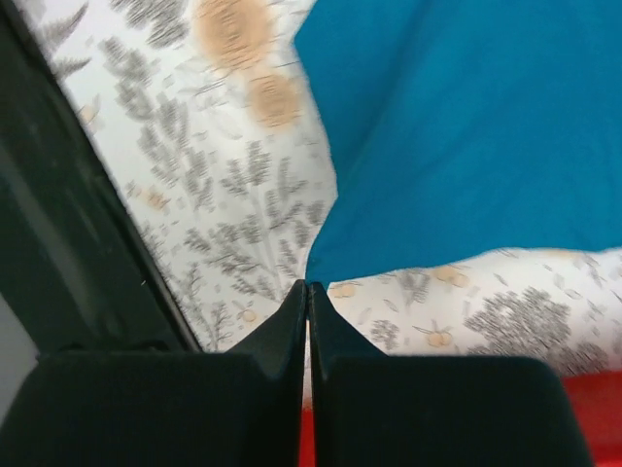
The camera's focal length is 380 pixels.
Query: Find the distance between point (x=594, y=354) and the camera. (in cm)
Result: I'd say 23.4 centimeters.
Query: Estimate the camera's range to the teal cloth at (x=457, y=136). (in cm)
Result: It's roughly 19.2 centimeters from the lens.
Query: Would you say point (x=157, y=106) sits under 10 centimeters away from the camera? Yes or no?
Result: No
